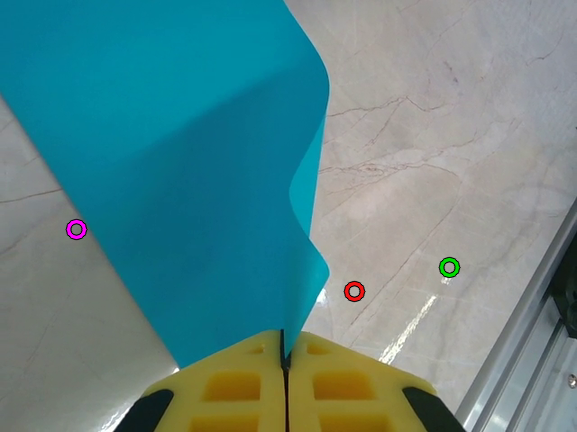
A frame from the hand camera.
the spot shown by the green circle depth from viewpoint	20.2cm
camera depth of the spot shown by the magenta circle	10.8cm
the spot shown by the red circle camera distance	16.4cm
